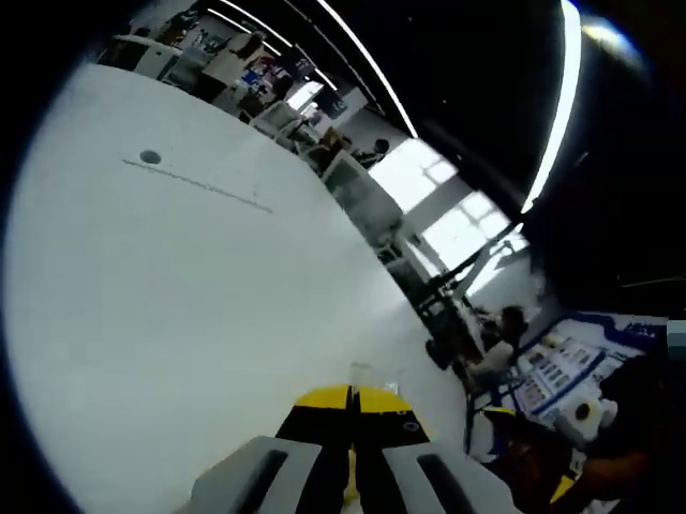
Input: depth of pixel (301, 134)
A rough figure will do.
Output: About 9 ft.
Input: Quick one: depth of pixel (515, 396)? A rough figure will do.
Output: About 7 ft.
Input: For this image, determine the depth of pixel (433, 239). A rough figure will do.
Output: About 14 ft.
Input: Is pixel (220, 303) set back farther from the camera than pixel (368, 106)? Return a boolean.
Output: False
Input: Distance, pixel (433, 239) to pixel (220, 303)? A rough figure will do.
Output: About 15 ft.
